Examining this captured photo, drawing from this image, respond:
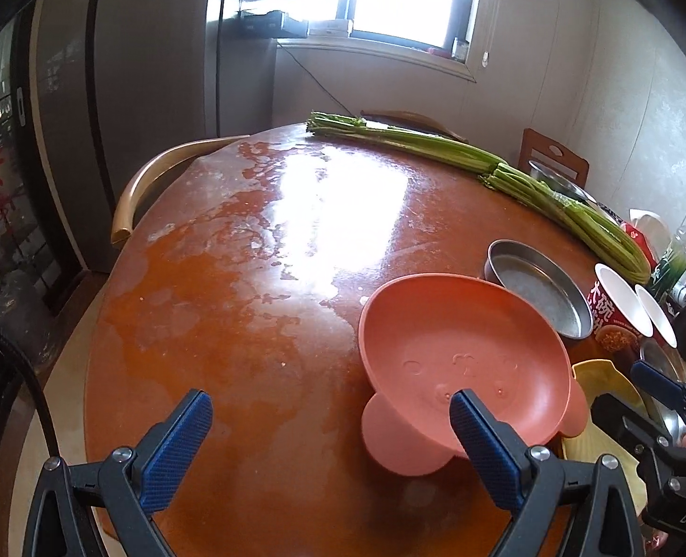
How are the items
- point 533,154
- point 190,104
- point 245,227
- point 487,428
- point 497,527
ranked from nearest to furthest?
point 487,428 → point 497,527 → point 245,227 → point 190,104 → point 533,154

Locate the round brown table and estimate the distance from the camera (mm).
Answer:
[266,286], 207 mm

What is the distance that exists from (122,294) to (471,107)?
1496 millimetres

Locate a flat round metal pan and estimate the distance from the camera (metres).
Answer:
(539, 290), 0.263 metres

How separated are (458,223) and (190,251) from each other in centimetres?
29.8

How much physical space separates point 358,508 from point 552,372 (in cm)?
15.8

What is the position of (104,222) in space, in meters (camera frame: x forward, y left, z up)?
(0.901, 0.998, 0.272)

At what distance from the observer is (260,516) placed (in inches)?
3.79

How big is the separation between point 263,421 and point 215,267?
13.0 centimetres

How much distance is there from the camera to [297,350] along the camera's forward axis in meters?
0.171

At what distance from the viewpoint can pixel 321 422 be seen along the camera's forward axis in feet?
0.456

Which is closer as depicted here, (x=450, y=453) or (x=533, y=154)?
(x=450, y=453)

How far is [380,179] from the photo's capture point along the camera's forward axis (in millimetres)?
393

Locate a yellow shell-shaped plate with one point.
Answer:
(596, 380)

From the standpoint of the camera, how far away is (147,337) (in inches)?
6.17

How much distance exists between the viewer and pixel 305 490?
110mm

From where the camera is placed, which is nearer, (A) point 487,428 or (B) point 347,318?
(A) point 487,428

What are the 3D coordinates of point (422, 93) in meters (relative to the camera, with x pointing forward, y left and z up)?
(1.117, -0.374, 0.874)

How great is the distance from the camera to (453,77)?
1.039 metres

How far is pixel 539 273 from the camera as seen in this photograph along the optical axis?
286 millimetres

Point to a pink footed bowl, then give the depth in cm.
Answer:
[464, 356], 17.9 cm
